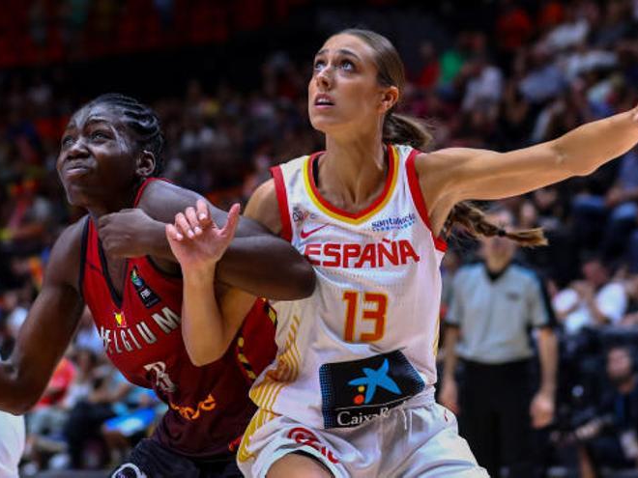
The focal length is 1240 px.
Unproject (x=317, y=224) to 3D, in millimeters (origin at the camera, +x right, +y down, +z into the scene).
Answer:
(-4, -40, 3403)

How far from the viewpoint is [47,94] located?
60.1 ft

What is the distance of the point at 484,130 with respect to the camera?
12273mm

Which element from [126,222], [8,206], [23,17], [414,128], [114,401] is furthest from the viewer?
[23,17]

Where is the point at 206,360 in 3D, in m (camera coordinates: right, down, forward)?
(-0.30, 0.33, 3.32)

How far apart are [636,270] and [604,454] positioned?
2234 millimetres

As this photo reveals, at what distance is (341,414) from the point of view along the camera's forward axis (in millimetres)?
3295

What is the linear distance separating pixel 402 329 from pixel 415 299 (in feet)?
0.29

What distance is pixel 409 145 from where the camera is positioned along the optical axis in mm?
3834

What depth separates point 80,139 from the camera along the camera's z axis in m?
3.47

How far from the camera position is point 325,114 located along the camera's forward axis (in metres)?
3.44

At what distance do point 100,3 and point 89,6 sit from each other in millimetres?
203

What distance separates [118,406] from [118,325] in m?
6.16

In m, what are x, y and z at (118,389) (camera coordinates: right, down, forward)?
(-1.56, 1.17, 9.63)

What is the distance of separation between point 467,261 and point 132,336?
5.15 m

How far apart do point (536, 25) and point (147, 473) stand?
1185 centimetres

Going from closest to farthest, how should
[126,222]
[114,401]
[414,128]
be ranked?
[126,222] < [414,128] < [114,401]

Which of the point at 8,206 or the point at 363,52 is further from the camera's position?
the point at 8,206

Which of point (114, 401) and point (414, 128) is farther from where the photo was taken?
point (114, 401)

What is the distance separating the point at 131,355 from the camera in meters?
3.52

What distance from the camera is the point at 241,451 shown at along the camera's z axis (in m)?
3.43

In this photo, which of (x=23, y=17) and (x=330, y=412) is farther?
(x=23, y=17)

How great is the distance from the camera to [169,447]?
365 centimetres
